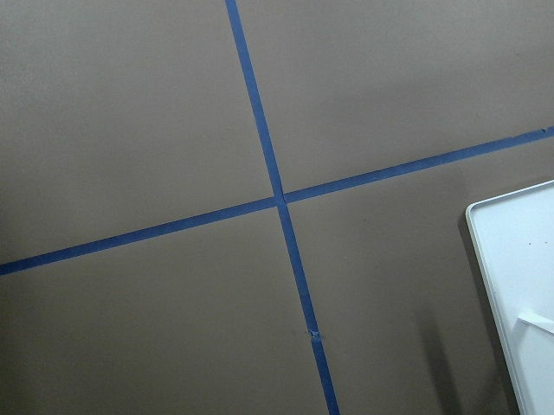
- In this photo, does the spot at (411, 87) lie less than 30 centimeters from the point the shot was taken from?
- No
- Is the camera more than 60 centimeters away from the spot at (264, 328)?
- No
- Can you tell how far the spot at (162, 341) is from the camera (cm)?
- About 38.4 centimeters
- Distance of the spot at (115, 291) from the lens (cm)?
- About 38.3 centimeters
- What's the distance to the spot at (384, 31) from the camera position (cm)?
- About 38.9 centimeters
